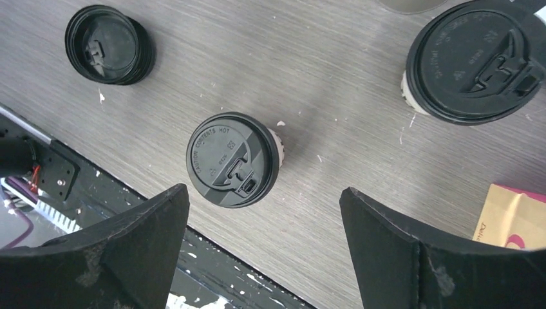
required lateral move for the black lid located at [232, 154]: Left
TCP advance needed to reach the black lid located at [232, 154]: 8.1 cm
